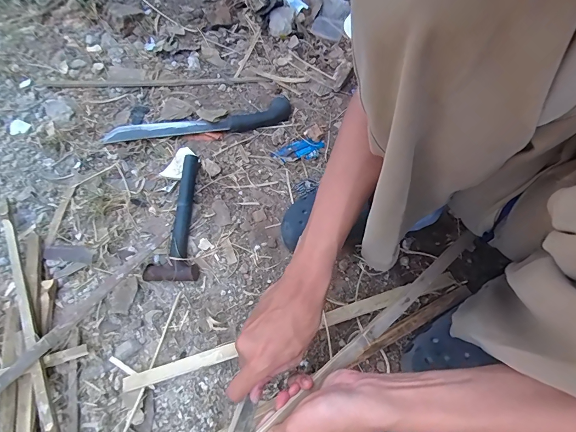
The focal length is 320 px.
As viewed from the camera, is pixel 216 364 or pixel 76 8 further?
pixel 76 8

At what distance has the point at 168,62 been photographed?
78.3 centimetres

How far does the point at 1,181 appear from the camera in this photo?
61.3 centimetres

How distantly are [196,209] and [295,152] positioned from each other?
0.23 metres

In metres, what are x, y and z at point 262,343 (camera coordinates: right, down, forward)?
(-0.027, 0.137, 0.352)

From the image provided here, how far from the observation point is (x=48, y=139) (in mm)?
656

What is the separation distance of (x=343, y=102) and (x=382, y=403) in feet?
2.01

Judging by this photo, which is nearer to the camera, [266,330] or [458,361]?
[266,330]

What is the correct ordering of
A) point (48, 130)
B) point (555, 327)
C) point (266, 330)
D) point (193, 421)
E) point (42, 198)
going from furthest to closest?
point (48, 130), point (42, 198), point (193, 421), point (266, 330), point (555, 327)

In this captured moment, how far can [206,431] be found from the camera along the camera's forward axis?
1.454 feet

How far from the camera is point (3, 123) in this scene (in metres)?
0.68

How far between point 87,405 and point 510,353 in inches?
19.95

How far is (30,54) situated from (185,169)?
54.6 centimetres

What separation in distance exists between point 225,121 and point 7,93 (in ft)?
1.62

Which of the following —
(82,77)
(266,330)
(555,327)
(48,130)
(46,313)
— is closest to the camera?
(555,327)

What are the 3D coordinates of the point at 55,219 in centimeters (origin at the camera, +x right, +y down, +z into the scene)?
(-41.1, 0.5, 57.3)

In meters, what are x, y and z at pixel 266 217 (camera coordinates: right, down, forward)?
(-0.039, 0.002, 0.592)

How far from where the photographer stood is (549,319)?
0.628 ft

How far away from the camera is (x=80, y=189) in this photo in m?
0.60

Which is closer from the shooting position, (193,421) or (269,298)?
(269,298)

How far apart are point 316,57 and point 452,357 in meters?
0.70

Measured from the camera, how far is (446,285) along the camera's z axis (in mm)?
537

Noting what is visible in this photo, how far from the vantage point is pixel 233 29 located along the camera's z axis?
84.1cm
